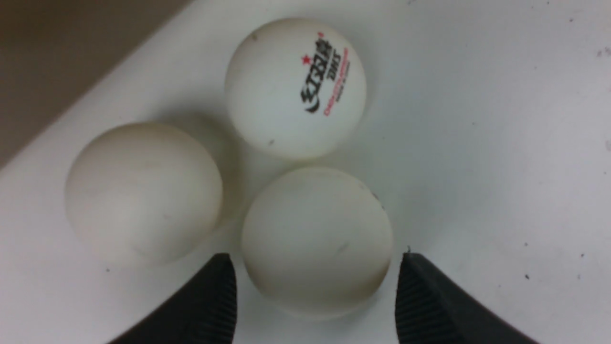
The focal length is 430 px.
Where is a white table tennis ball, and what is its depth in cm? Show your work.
Pixel: (296, 87)
Edge pixels: (295, 18), (295, 159)
Size in pixels = 159 - 18 = 141 px
Physical size ≈ 3.7 cm
Depth = focal length * physical size / size in pixels = 430 * 3.7 / 141 = 11.3 cm
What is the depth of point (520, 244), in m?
0.134
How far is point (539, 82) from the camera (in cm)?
14.3
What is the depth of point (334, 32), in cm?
11.5
